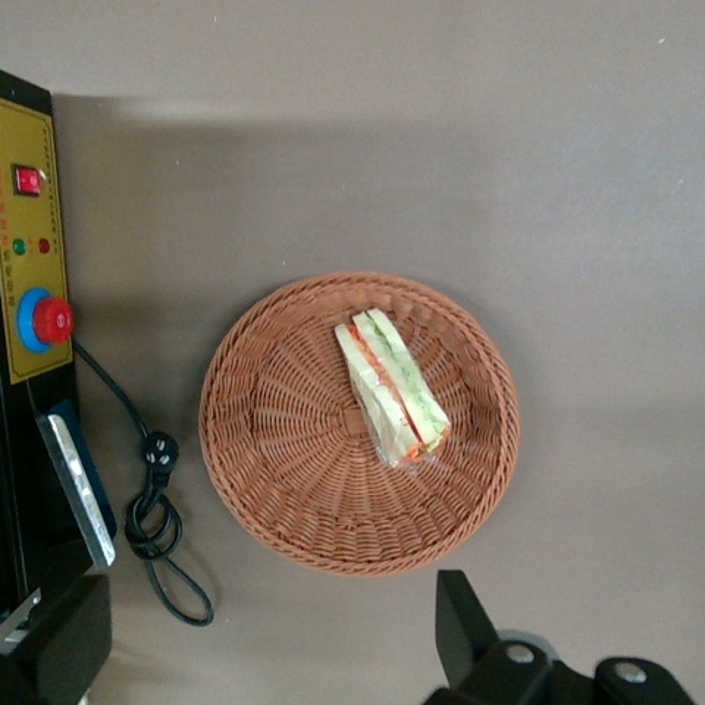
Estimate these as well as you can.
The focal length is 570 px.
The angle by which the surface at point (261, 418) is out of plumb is 88 degrees.
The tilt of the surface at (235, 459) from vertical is 35 degrees.
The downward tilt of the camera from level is 79 degrees.
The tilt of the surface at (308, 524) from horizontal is 50 degrees.
